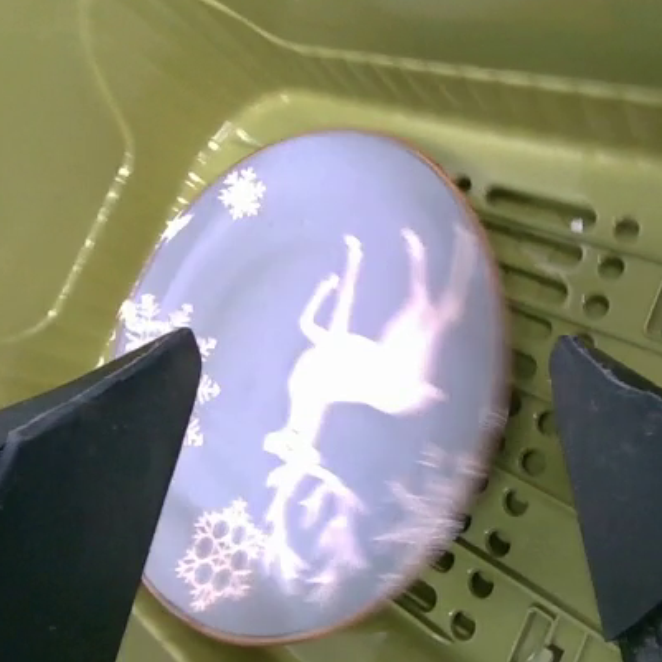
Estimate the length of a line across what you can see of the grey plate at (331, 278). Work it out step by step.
Real span ≈ 20.7 cm
Edges: (283, 143), (348, 620)
Span in the image = sqrt((348 - 283)^2 + (620 - 143)^2) = 481 px
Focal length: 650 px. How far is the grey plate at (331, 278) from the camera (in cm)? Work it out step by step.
Depth = focal length * real span / span in the image = 650 * 20.7 / 481 = 28.0 cm
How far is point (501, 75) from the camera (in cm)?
24.1
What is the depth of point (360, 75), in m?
0.297
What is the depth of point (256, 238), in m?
0.306
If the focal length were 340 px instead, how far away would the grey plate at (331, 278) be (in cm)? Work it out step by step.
Depth = focal length * real span / span in the image = 340 * 20.7 / 481 = 14.6 cm
